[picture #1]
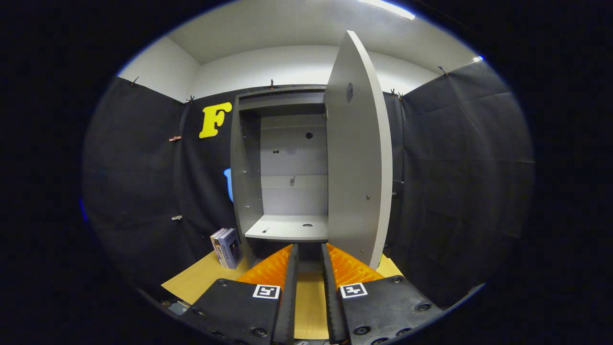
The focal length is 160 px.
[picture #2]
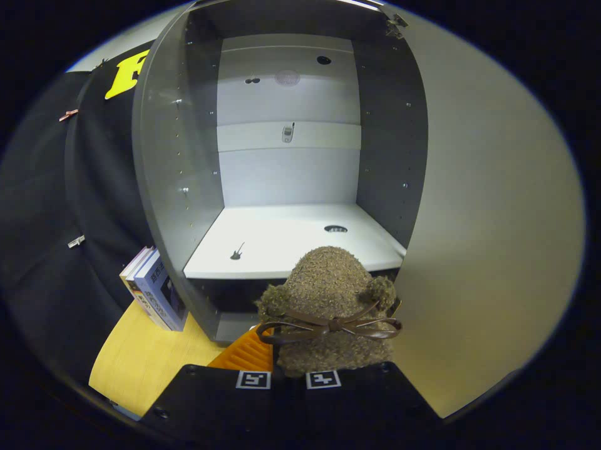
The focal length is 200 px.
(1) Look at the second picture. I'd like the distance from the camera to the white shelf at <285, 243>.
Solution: Approximately 31.5 centimetres.
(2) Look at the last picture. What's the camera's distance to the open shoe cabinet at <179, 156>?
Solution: Somewhere near 23.7 centimetres.
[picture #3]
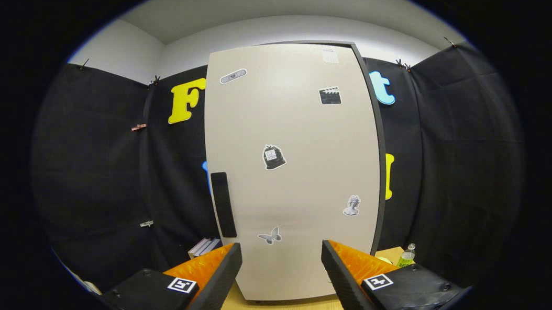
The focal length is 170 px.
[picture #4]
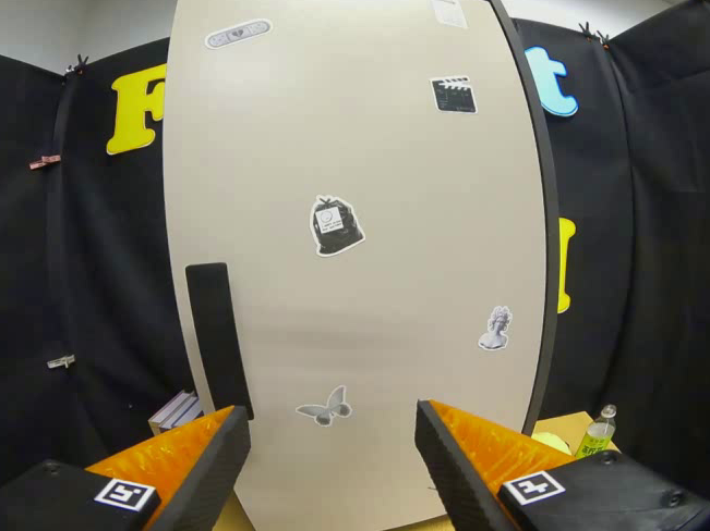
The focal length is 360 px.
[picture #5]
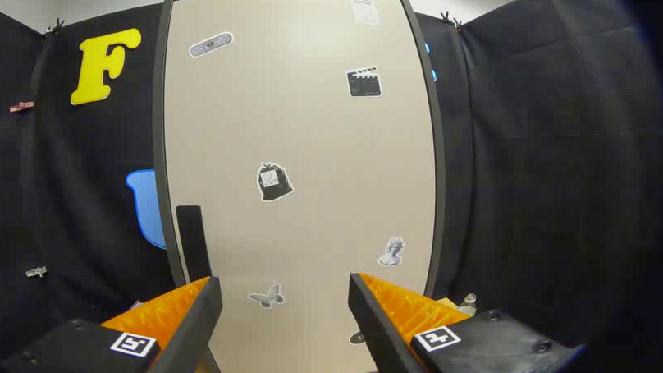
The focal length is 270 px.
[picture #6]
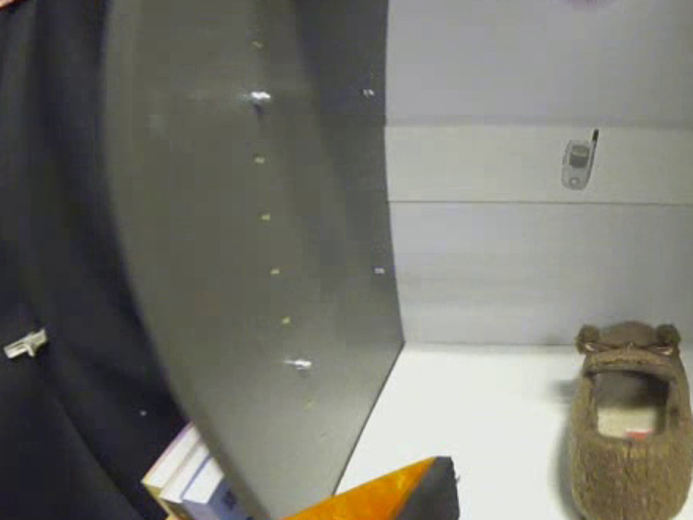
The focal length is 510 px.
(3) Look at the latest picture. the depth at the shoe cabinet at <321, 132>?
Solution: Its depth is about 30.9 centimetres.
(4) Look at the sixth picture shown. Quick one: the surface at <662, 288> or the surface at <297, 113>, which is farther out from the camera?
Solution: The surface at <662, 288> is deeper.
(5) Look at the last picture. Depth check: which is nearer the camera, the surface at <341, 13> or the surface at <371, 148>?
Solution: That's the surface at <341, 13>.
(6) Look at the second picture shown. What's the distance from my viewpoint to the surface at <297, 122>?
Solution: 41.1 centimetres from the camera.
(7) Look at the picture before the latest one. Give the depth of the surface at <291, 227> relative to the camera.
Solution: About 34.1 centimetres from the camera.
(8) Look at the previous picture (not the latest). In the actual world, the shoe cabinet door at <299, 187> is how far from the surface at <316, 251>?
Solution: The distance is about 10.2 centimetres.
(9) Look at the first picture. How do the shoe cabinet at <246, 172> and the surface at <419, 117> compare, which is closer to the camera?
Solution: The shoe cabinet at <246, 172>, it seems.
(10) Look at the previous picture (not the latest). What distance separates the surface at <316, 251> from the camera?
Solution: The depth is 35.2 centimetres.
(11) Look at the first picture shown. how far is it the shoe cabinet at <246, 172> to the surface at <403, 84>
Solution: Best guess: 155.2 centimetres.
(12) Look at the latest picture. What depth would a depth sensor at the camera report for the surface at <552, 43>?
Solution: Approximately 35.2 centimetres.
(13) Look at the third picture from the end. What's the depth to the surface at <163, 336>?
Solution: 77.3 centimetres.
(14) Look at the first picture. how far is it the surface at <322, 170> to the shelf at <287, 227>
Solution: About 36.1 centimetres.
